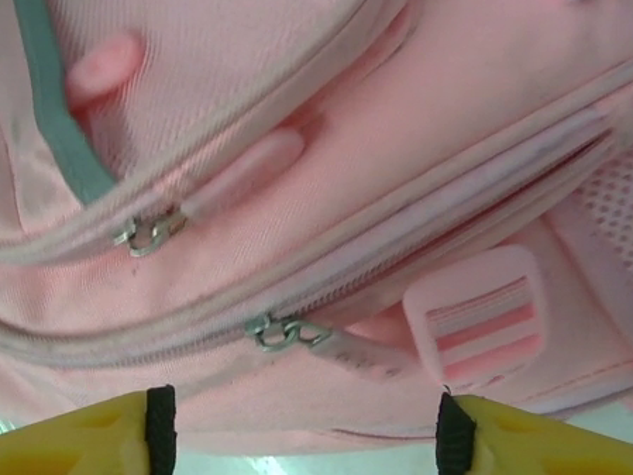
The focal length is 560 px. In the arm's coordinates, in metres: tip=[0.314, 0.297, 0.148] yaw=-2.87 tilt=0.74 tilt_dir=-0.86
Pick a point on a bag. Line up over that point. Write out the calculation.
Bag: at (278, 151)
Going straight down, the gripper lands at: (379, 389)
Offset right in the image ≈ -0.014 m
Offset up in the image ≈ 0.055 m
Image right, in the arm's axes = (cos(yaw), sin(yaw)) = (cos(-2.87), sin(-2.87)) = (-0.963, -0.268)
Image up, in the arm's axes = (-sin(yaw), cos(yaw)) = (0.268, -0.963)
Move = offset right × image right + offset up × image up = -0.014 × (-0.963, -0.268) + 0.055 × (0.268, -0.963) = (0.028, -0.049) m
New position = tip + move = (0.314, 0.297) + (0.028, -0.049) = (0.342, 0.248) m
Length of the move = √(0.028² + (-0.049)²) = 0.056 m
Already lined up (within 0.02 m)? 0.056 ≥ 0.02, so no
